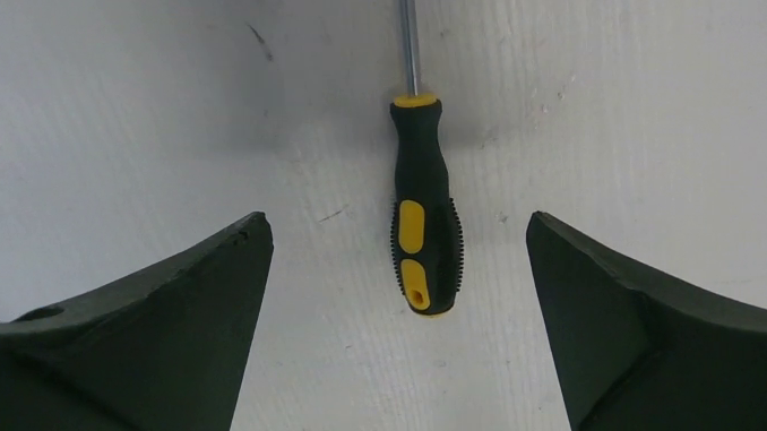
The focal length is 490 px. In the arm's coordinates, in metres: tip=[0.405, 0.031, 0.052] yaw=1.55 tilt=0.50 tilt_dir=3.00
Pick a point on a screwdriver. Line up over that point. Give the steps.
Screwdriver: pixel (425, 225)
Going straight down, the gripper lands at: (396, 192)
Error right in the image ≈ 0.009 m
Error up in the image ≈ -0.011 m
Image right, in the arm's axes = (cos(yaw), sin(yaw)) = (cos(1.55), sin(1.55)) = (0.021, 1.000)
Image up, in the arm's axes = (-sin(yaw), cos(yaw)) = (-1.000, 0.021)
Move = error right · image right + error up · image up = 0.009 · (0.021, 1.000) + (-0.011) · (-1.000, 0.021) = (0.011, 0.009) m
New position = tip + move = (0.405, 0.031) + (0.011, 0.009) = (0.416, 0.040) m
Distance to move = √(0.011² + 0.009²) = 0.014 m
Lined up to begin with (within 0.02 m)? 0.014 < 0.02, so yes
